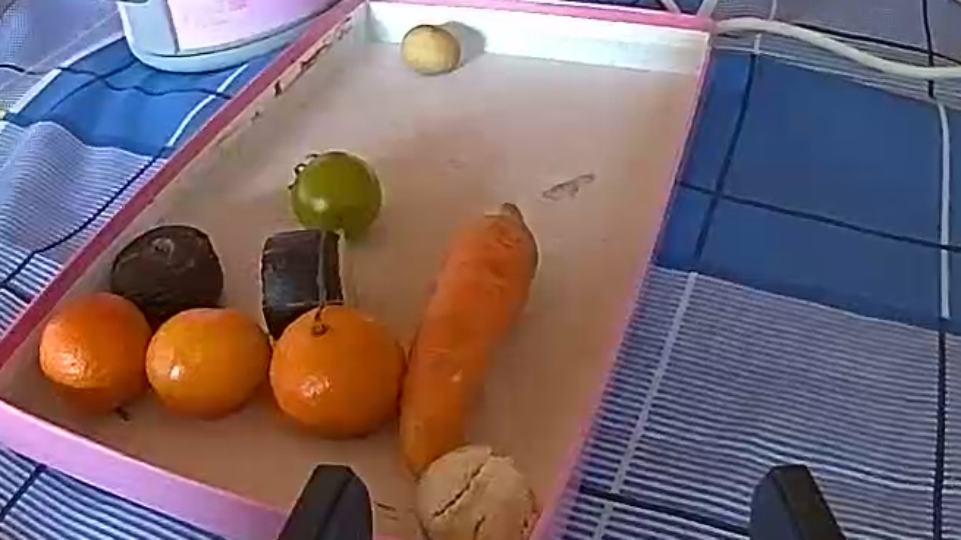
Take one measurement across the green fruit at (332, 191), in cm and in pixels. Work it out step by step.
Actual size ≈ 3.4 cm
Edge pixels: (292, 182), (381, 202)
Size in the image = √((381 − 292)² + (202 − 182)²) = 91 px
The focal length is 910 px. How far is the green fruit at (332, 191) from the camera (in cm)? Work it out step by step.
Distance from the camera = focal length × actual size / size in the image = 910 × 3.4 / 91 = 34.0 cm
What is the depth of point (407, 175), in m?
0.367
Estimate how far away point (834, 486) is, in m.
0.248
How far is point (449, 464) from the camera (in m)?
0.220
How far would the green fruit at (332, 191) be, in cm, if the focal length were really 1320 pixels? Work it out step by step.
Distance from the camera = focal length × actual size / size in the image = 1320 × 3.4 / 91 = 49.3 cm
